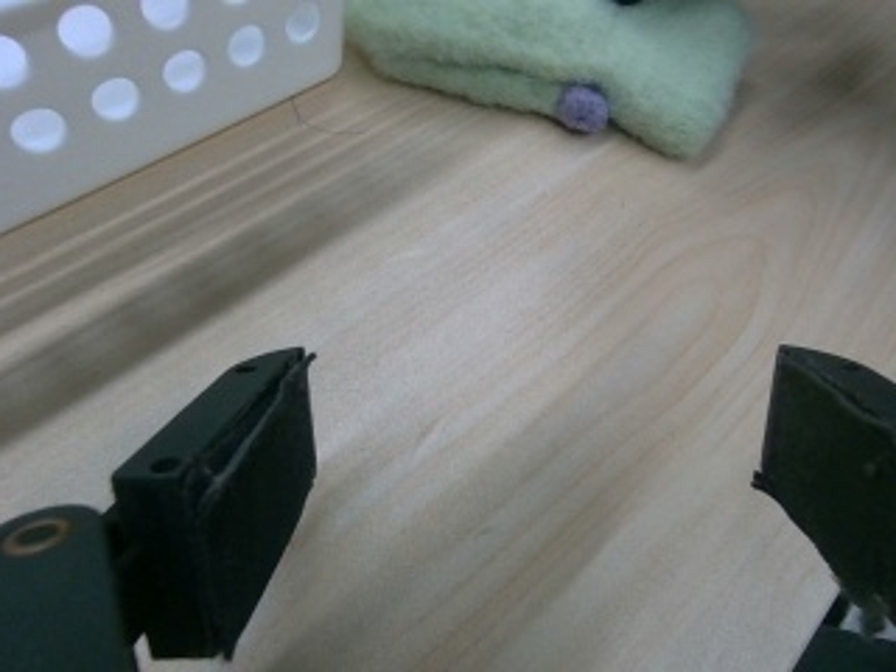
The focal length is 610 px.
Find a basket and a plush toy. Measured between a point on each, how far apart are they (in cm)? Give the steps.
Basket: at (57, 91), depth ≈ 10.9 cm
Plush toy: at (631, 63), depth ≈ 16.0 cm
Gap across the image ≈ 11.9 cm
Depth gap = 16.0 − 10.9 = 5.1 cm
Total distance = √(gap across the image² + depth gap²) = √(11.9² + 5.1²) = 12.9 cm
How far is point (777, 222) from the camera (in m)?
0.170
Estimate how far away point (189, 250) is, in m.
0.132
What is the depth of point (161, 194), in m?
0.137
